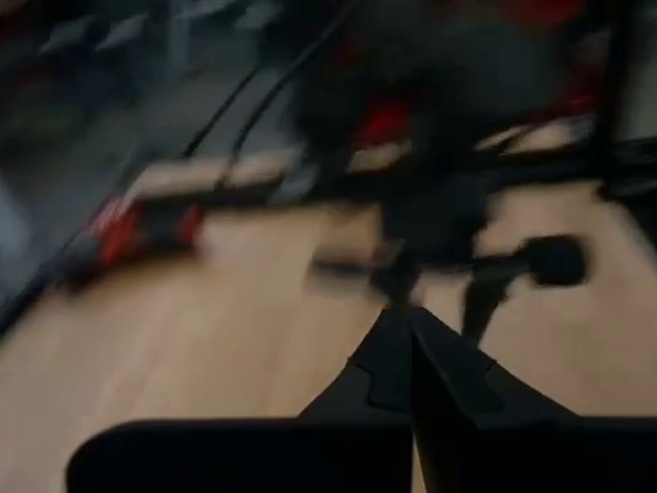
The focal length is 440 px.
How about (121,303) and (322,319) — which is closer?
(322,319)

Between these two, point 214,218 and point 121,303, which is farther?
point 214,218

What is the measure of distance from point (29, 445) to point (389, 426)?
487 mm

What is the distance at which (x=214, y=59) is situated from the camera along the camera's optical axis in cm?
492.4

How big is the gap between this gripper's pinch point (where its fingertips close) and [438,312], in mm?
342

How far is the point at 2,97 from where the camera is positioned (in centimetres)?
372.1

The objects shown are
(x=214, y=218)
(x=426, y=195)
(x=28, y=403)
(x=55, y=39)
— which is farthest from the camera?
(x=55, y=39)

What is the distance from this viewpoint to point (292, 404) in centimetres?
38.6

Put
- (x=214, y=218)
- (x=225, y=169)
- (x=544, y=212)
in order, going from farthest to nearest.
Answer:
(x=225, y=169), (x=214, y=218), (x=544, y=212)

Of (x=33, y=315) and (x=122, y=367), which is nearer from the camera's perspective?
(x=122, y=367)

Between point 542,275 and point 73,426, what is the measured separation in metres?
0.419

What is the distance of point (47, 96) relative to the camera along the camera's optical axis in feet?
13.502

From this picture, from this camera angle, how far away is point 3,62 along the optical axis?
335.7cm

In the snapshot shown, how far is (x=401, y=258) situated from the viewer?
289mm

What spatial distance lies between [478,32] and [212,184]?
58.1cm

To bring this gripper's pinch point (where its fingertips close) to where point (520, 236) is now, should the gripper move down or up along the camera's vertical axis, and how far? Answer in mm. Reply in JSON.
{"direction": "up", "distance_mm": 32}

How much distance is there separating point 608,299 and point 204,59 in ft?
17.148

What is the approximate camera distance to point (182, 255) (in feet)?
2.009

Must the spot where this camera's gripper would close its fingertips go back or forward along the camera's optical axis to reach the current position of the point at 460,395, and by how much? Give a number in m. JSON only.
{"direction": "back", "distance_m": 0.044}

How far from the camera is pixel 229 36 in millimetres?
4868

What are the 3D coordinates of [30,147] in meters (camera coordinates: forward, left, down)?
(3.801, 2.394, -0.802)

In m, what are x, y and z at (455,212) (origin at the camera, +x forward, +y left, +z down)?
(0.237, -0.070, -0.018)

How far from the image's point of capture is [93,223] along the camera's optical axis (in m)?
0.613

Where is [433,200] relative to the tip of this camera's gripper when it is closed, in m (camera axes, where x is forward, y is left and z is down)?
(0.134, -0.038, -0.046)

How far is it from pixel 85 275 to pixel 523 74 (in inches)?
22.07

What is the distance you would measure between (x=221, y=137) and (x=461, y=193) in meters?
3.156

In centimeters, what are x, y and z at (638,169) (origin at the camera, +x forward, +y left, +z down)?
(54.5, -40.9, -10.2)
